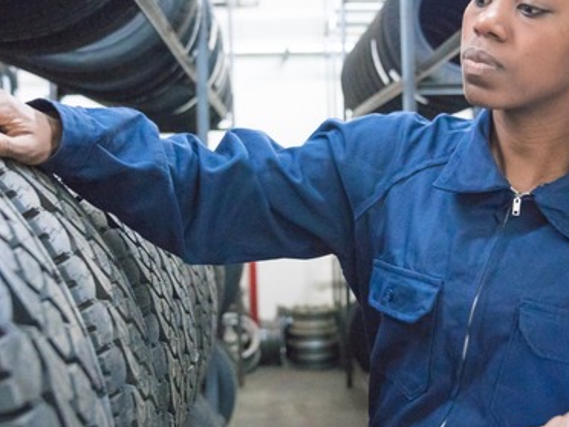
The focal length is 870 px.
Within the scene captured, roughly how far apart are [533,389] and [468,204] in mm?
254

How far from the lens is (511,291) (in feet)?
3.56

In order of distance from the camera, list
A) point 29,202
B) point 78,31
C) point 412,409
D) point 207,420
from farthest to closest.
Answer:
point 207,420 > point 78,31 > point 412,409 > point 29,202

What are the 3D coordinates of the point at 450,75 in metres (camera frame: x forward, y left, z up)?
(3.54, -0.68, 0.56)

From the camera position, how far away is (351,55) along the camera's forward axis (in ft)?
18.7

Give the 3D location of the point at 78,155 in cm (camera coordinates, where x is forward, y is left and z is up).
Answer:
(103, 24, 7)

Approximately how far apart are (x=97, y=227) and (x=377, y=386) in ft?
1.53

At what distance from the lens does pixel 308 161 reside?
121 cm

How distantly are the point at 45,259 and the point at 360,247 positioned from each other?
1.86ft

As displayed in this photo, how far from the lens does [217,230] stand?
117 centimetres

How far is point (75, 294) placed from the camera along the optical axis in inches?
33.8

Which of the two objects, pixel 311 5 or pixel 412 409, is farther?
pixel 311 5

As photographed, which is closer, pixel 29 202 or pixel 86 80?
pixel 29 202

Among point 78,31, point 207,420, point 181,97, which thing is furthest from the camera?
point 181,97

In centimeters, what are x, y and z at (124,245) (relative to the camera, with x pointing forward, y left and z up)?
(115, 21, -4)

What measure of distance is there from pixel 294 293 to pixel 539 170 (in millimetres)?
5965

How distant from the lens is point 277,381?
5.81 m

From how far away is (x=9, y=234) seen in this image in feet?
2.40

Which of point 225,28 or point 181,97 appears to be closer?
point 181,97

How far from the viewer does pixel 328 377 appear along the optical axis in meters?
5.92

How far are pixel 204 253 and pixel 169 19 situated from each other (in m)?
1.57

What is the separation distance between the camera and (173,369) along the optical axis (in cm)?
122

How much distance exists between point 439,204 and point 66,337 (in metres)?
0.61
